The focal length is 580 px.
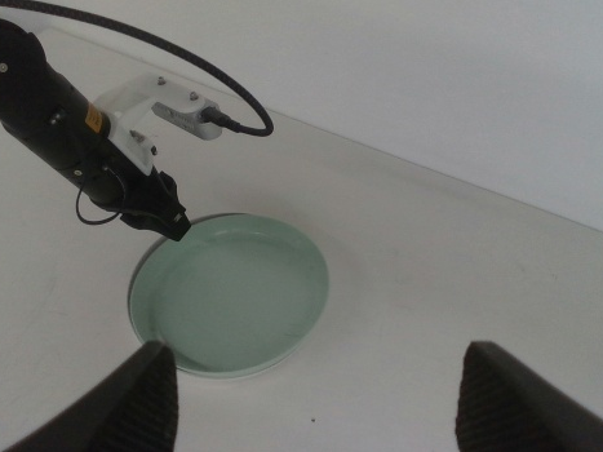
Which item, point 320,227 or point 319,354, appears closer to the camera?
point 319,354

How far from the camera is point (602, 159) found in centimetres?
59.0

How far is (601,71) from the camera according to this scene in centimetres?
53.1

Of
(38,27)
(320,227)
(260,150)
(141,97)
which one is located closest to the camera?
(141,97)

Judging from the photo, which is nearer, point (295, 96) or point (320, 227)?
point (320, 227)

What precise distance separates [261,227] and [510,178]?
28.8cm

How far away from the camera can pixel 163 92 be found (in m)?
0.471

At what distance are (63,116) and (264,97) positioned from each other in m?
0.409

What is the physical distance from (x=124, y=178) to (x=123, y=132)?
40mm

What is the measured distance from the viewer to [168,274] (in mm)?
578

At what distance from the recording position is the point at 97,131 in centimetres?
42.2

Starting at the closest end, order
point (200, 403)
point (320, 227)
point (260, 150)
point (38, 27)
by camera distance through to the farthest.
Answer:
point (200, 403), point (320, 227), point (260, 150), point (38, 27)

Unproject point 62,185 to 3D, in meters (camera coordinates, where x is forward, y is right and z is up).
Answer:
(0.653, -0.268, 0.046)

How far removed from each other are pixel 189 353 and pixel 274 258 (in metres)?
0.125

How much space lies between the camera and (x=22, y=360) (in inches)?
20.54

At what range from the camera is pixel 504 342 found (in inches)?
21.98

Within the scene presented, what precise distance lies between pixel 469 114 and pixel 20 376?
512 millimetres

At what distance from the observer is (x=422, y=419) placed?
1.661 ft

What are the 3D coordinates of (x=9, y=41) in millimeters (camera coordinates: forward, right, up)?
(348, -175, 110)

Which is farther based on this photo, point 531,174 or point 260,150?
point 260,150

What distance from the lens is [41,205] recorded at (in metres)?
0.634

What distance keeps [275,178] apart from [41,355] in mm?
310

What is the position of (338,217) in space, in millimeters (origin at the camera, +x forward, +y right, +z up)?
(647, 41, 9)
